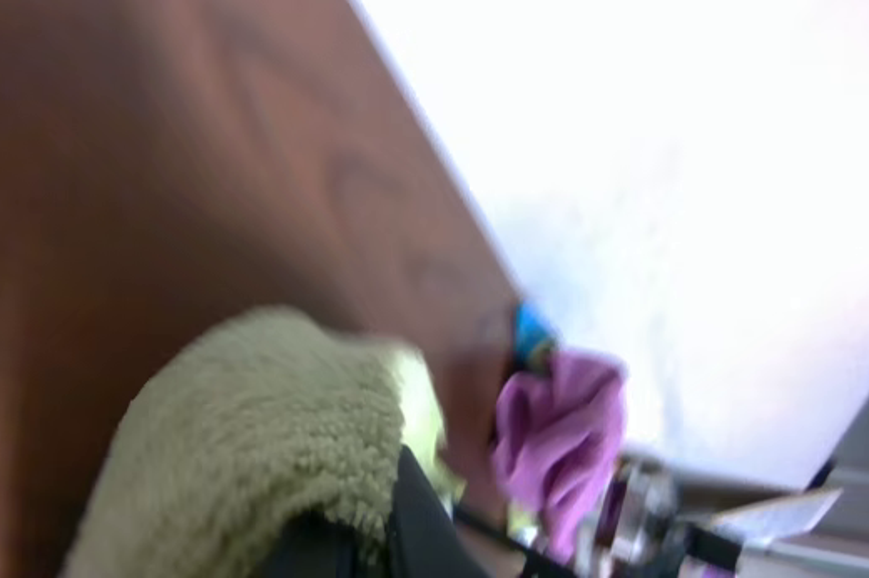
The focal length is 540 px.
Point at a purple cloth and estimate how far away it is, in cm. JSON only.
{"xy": [560, 413], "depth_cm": 49.2}
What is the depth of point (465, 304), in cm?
45.1
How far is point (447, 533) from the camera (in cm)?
6.3
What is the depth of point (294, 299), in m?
0.26
